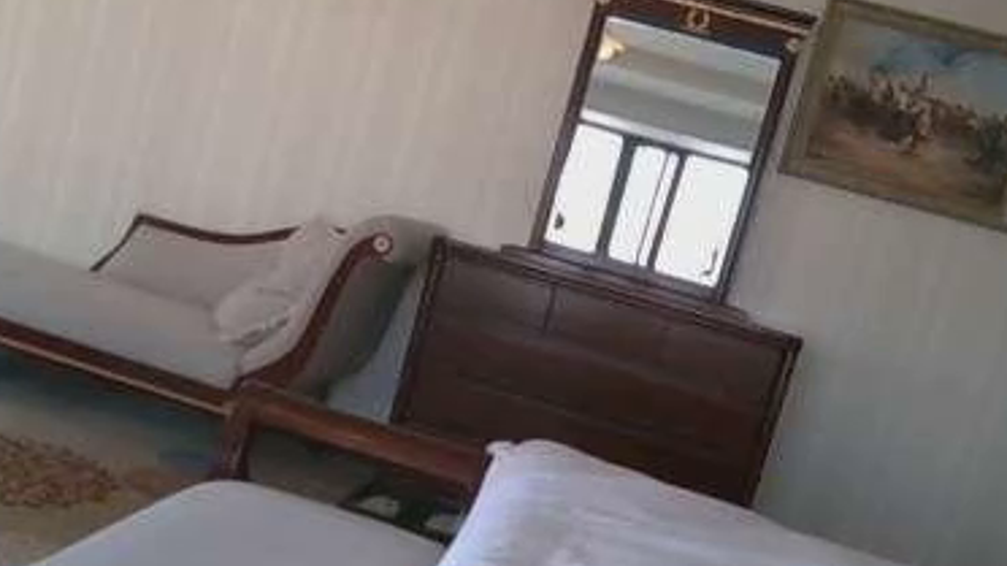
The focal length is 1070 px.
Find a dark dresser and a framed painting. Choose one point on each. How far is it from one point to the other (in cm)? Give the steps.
Dark dresser: at (664, 385), depth ≈ 325.8 cm
Framed painting: at (929, 109), depth ≈ 353.5 cm
Gap in the image plane ≈ 129.7 cm
Depth gap = 353.5 − 325.8 = 27.7 cm
Distance = √(gap in the image plane² + depth gap²) = √(129.7² + 27.7²) = 132.6 cm
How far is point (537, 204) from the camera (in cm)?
372.3
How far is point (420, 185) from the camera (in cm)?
378.3
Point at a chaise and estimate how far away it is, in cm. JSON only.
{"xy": [188, 312], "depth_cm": 346.5}
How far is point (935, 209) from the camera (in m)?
3.564
